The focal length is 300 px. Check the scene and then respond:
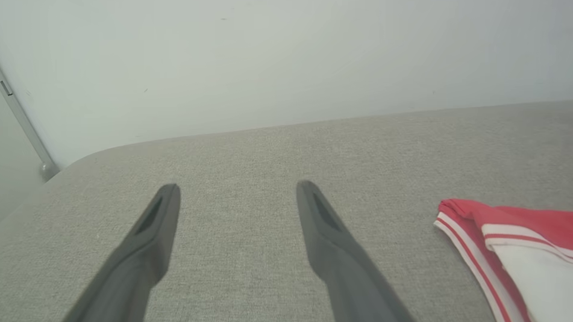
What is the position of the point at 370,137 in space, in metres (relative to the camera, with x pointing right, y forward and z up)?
(0.113, 0.411, 0.032)

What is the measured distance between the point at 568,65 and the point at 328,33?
49.2 centimetres

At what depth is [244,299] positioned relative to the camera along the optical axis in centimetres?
21.1

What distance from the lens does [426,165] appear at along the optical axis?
1.093ft

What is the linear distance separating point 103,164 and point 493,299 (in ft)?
1.648

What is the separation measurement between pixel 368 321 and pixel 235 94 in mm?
641

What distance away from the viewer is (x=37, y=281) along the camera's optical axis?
23.8 cm

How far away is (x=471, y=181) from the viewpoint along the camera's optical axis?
302 mm

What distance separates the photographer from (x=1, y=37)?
59.4cm

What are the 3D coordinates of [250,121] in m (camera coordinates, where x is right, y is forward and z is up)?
(-0.085, 0.692, 0.094)

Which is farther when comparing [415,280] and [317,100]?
[317,100]

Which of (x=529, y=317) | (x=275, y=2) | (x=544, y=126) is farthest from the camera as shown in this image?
(x=275, y=2)

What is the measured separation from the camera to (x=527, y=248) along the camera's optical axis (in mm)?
202

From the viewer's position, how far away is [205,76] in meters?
0.641

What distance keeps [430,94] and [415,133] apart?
0.306m

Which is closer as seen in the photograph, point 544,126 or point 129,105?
point 544,126

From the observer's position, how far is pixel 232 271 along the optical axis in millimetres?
232

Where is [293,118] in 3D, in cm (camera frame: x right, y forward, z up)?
(1.7, 68.8, 9.8)

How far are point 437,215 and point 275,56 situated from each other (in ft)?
1.534

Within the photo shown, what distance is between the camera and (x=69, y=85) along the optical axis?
25.76 inches

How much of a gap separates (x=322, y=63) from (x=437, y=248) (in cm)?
47.7

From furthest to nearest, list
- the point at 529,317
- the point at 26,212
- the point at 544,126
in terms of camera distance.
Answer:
the point at 544,126 → the point at 26,212 → the point at 529,317

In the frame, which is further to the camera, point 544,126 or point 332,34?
point 332,34
